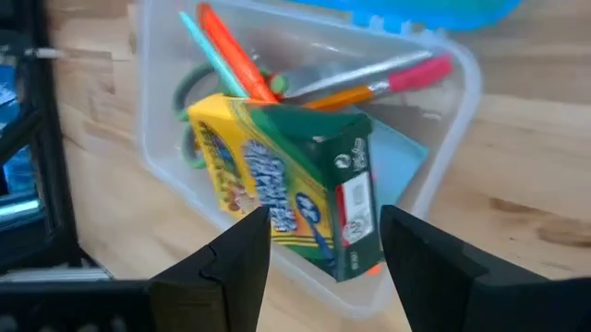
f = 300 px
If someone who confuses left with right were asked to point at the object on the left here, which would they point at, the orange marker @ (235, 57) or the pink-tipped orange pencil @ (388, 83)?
the pink-tipped orange pencil

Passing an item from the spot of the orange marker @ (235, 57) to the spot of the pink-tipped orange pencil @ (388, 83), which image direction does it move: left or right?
right

